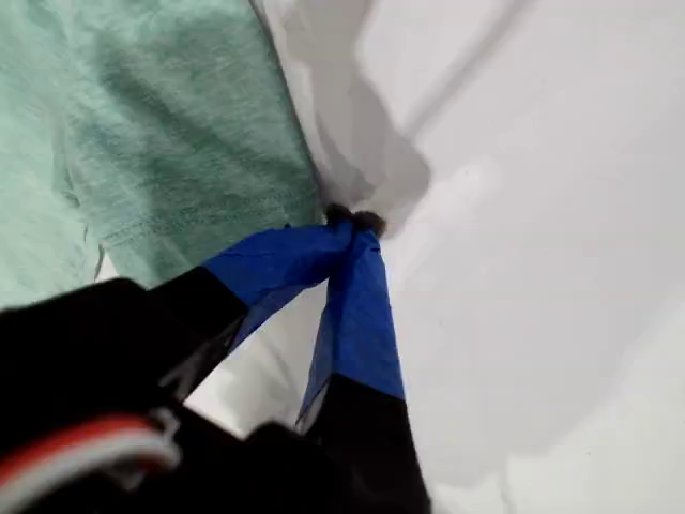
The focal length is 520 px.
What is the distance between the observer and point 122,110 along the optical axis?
17.2cm
